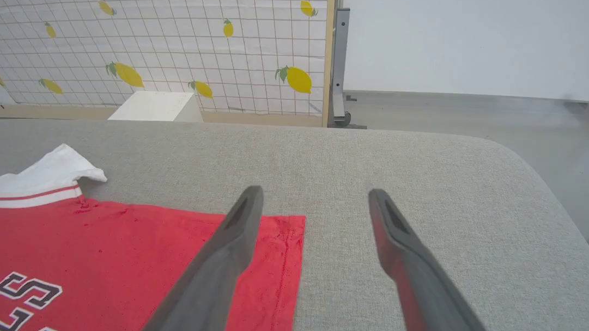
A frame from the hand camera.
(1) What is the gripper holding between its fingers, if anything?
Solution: Nothing
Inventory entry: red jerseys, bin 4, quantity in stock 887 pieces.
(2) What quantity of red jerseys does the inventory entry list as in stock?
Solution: The entry lists 887 pieces in stock.
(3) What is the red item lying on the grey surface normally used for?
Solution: Wearing as clothing
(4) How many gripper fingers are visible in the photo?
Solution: There are two gripper fingers.
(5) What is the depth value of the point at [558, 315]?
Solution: 227 mm
